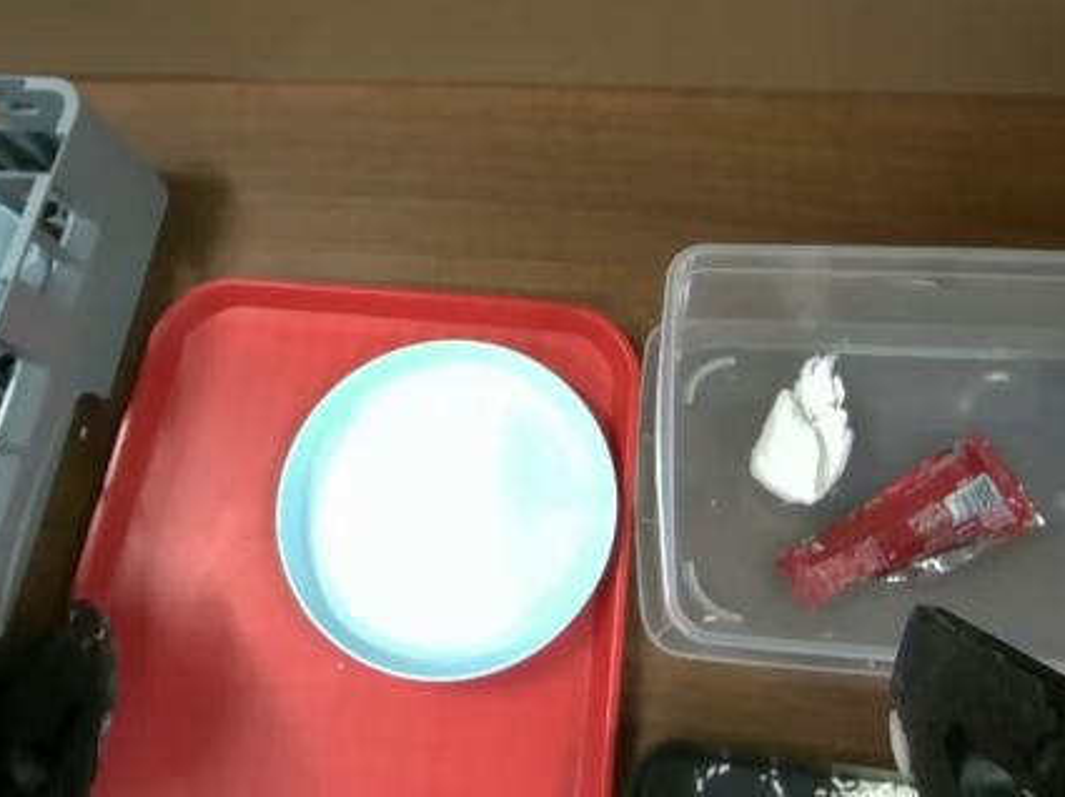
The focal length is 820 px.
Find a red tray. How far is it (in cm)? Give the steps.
Location: (264, 718)
Edges: (90, 534), (631, 560)
Size in the image = √((631 - 90)² + (560 - 534)²) = 542 px
True size ≈ 30.2 cm
Distance = focal length × true size / size in the image = 820 × 30.2 / 542 = 45.7 cm
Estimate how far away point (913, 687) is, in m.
0.092
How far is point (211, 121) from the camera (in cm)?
58.8
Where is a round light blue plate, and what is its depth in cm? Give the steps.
Location: (447, 487)
Edges: (324, 632), (567, 390)
Size in the image = √((567 - 324)² + (632 - 390)²) = 343 px
True size ≈ 18.4 cm
Distance = focal length × true size / size in the image = 820 × 18.4 / 343 = 44.0 cm
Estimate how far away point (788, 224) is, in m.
0.511
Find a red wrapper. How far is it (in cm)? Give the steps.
Location: (953, 505)
Edges: (799, 596), (1011, 477)
Size in the image = √((1011 - 799)² + (596 - 477)²) = 243 px
True size ≈ 13.0 cm
Distance = focal length × true size / size in the image = 820 × 13.0 / 243 = 43.9 cm
